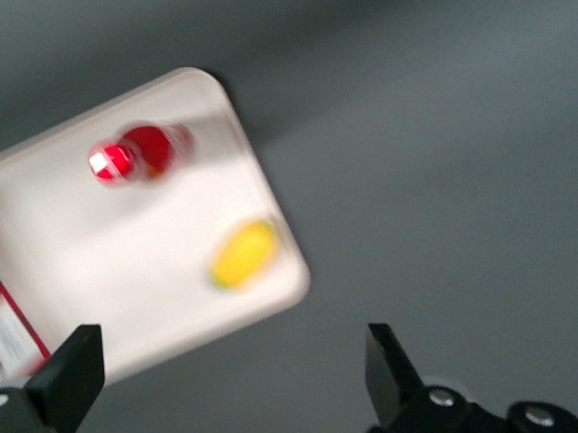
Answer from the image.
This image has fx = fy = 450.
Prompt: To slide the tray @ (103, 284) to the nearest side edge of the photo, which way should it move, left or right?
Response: left

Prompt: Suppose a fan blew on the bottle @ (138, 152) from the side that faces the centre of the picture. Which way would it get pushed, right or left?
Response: left

